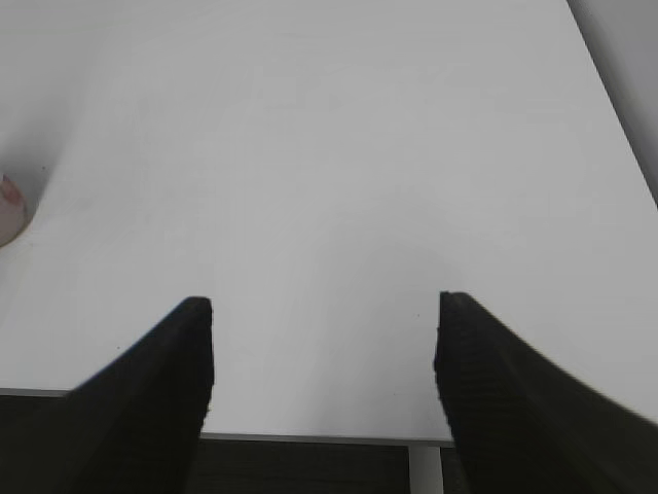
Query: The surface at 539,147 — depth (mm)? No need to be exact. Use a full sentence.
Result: The estimated depth of the surface at 539,147 from the camera is 435 mm.
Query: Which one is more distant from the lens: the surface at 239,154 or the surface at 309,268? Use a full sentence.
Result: Comparing how far the surface at 239,154 and the surface at 309,268 are from the camera, the farther is the surface at 239,154.
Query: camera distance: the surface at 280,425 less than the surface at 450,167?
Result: yes
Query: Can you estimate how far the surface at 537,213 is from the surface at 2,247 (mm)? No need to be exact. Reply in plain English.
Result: Straight-line distance, the surface at 2,247 to the surface at 537,213: 413 mm.
